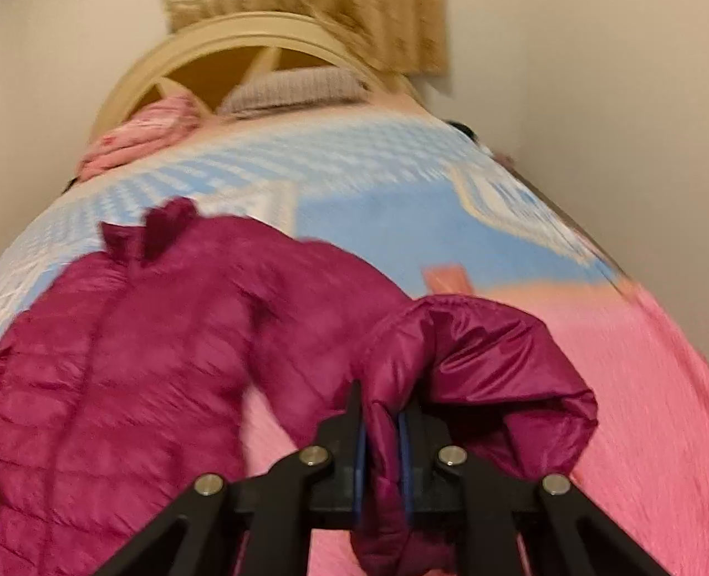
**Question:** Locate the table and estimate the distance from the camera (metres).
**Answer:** table not visible

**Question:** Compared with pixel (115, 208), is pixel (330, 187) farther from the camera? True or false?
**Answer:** false

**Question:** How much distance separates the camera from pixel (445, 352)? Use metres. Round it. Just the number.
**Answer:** 0.10

